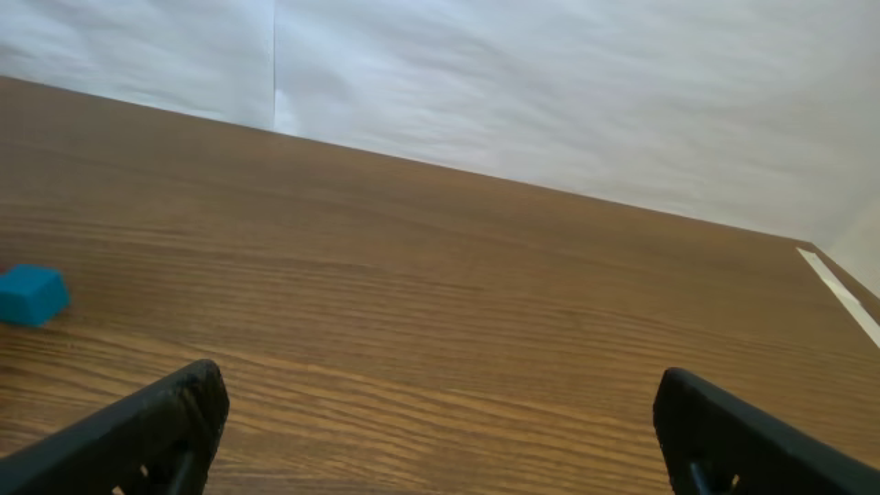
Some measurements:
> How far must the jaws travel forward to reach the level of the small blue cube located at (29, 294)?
153 mm.
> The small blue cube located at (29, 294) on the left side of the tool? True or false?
True.
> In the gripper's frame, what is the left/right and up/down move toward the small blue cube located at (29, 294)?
Left by 257 mm / down by 81 mm.
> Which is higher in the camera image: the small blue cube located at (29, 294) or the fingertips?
The small blue cube located at (29, 294).
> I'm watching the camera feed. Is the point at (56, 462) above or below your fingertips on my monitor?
Below.
